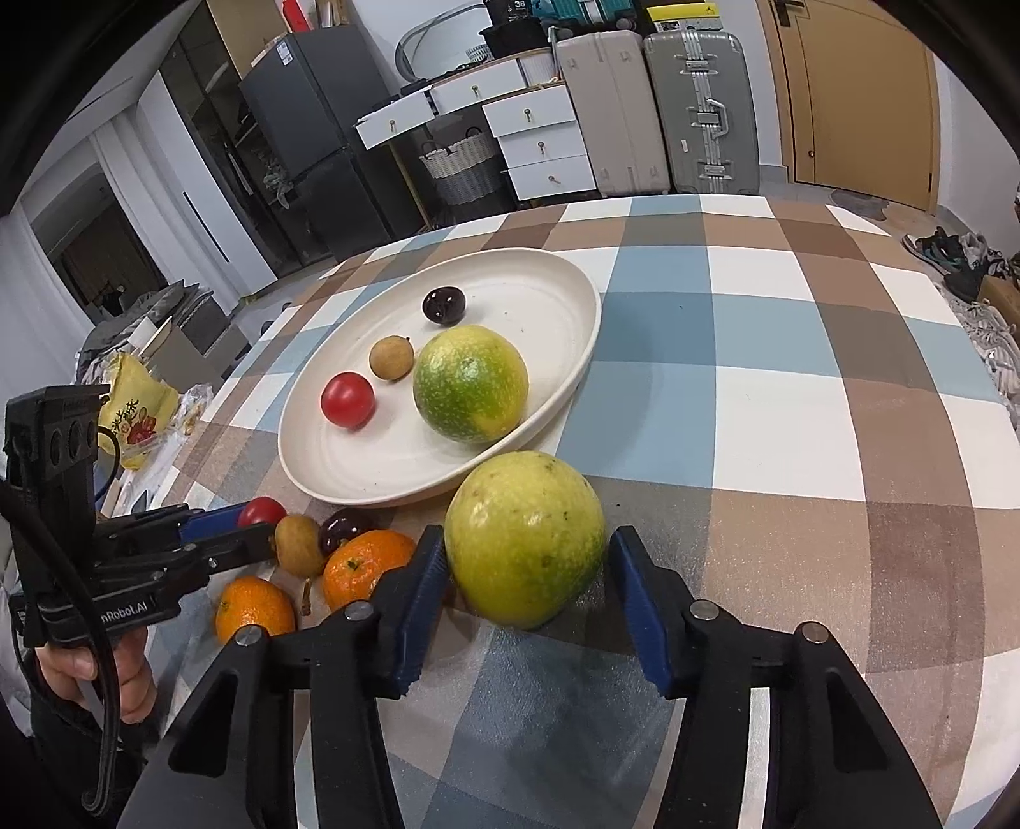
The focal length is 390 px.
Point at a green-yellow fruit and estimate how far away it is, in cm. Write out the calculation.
Position in the image: (470, 384)
Opposite edges: (464, 442), (477, 325)
Size in pixels = sqrt((477 - 464)^2 + (442 - 325)^2) = 118 px
Actual size ≈ 5.3 cm
Depth = focal length * actual size / size in pixels = 390 * 5.3 / 118 = 17.5 cm
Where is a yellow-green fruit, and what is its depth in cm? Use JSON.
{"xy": [524, 537], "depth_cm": 10.2}
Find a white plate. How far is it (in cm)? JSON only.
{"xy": [357, 472], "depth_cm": 21.3}
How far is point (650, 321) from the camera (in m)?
0.224
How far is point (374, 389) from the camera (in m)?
0.260
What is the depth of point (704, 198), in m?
0.316
